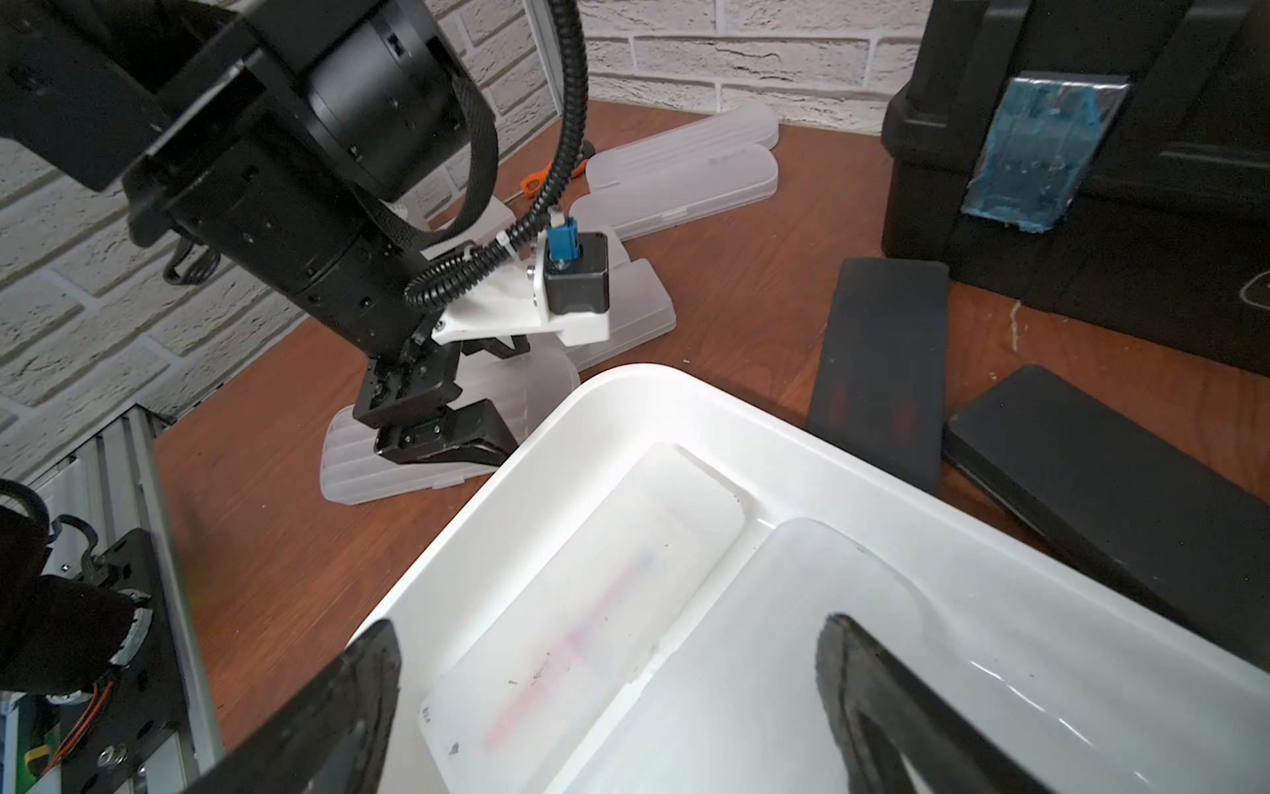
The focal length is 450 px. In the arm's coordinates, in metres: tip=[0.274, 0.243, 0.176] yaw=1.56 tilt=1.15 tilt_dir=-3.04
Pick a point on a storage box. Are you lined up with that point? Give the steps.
Storage box: pixel (686, 392)
Where the gripper would land if lowered straight down: (690, 714)
Offset right in the picture ~ 0.016 m
Offset up in the picture ~ 0.137 m
Picture right, in the arm's axes = (cos(yaw), sin(yaw)) = (cos(1.56), sin(1.56)) = (0.011, 1.000)
Picture up, in the arm's axes = (-sin(yaw), cos(yaw)) = (-1.000, 0.011)
Move = offset right * picture right + offset up * picture up = 0.016 * (0.011, 1.000) + 0.137 * (-1.000, 0.011) = (-0.137, 0.018) m
New position = tip + move = (0.274, 0.243) + (-0.137, 0.018) = (0.137, 0.261) m
Length of the move = sqrt((-0.137)**2 + 0.018**2) = 0.138 m
Lined up (within 0.02 m)? 0.138 >= 0.02, so no
